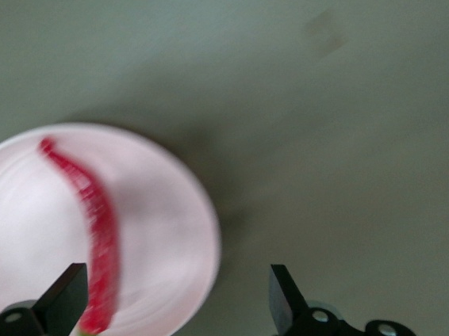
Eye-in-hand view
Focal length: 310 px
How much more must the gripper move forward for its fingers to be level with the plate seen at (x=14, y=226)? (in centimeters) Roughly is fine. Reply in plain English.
8 centimeters from the fingertips.
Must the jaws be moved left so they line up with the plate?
Yep.
